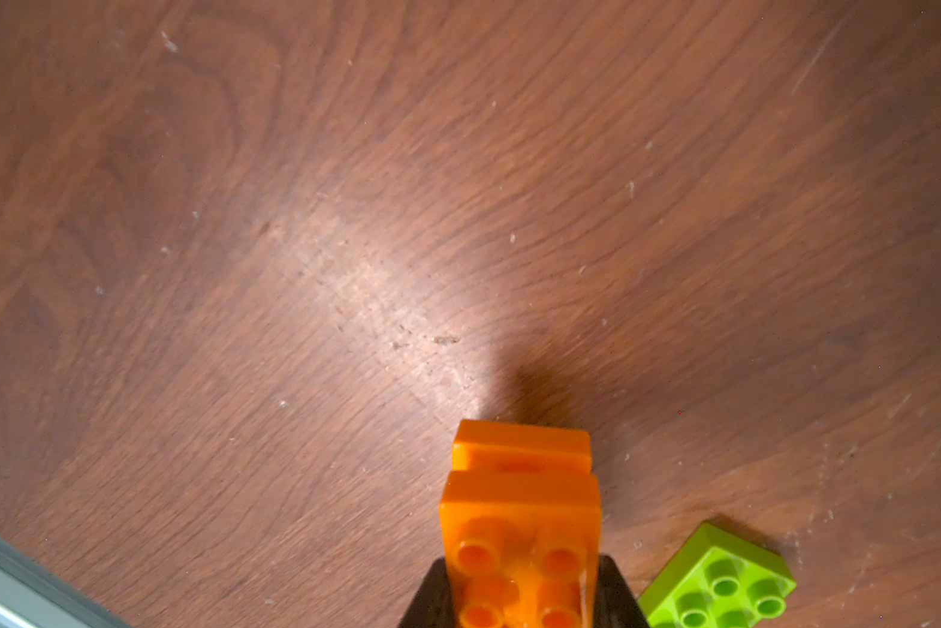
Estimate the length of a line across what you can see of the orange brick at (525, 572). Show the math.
True span: about 3.0 cm
Endpoints: (448, 568), (595, 577)
Span in the image = sqrt((595 - 448)^2 + (577 - 568)^2) = 147 px
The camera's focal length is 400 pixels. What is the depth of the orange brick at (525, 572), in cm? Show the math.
Depth = focal length * true span / span in the image = 400 * 3.0 / 147 = 8.2 cm
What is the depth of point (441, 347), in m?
0.114
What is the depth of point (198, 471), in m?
0.139
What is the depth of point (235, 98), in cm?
9.5
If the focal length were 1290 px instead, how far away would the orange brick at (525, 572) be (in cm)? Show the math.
Depth = focal length * true span / span in the image = 1290 * 3.0 / 147 = 26.3 cm
